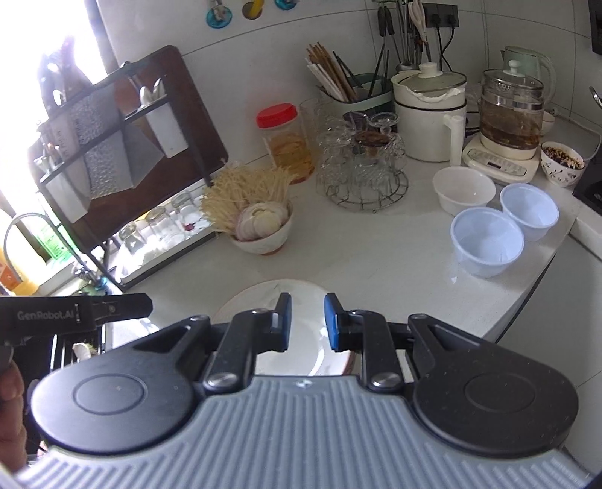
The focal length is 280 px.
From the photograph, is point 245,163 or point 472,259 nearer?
point 472,259

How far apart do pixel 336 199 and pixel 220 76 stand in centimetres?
37.5

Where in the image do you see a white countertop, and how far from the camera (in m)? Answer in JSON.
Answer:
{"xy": [376, 263], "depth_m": 0.418}

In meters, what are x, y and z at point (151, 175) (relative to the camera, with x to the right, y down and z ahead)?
(-0.315, -0.113, 0.496)

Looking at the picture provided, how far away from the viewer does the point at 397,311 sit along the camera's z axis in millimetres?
350

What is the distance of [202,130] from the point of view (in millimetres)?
518

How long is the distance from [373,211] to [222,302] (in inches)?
12.26

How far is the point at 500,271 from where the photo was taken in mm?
319

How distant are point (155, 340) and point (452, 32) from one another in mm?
1095

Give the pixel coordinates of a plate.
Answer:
(271, 297)

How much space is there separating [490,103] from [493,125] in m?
0.05

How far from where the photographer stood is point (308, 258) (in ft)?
1.50

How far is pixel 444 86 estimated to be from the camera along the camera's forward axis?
0.45m

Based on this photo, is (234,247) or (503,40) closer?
(234,247)

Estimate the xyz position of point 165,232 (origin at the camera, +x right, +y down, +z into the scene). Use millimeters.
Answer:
(-312, 2, 562)

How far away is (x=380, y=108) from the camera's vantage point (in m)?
0.62

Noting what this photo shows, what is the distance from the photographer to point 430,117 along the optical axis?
50.1 cm

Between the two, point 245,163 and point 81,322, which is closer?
point 81,322

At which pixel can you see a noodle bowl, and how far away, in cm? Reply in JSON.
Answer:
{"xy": [263, 233], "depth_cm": 42.4}

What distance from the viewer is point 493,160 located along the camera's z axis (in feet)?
1.58
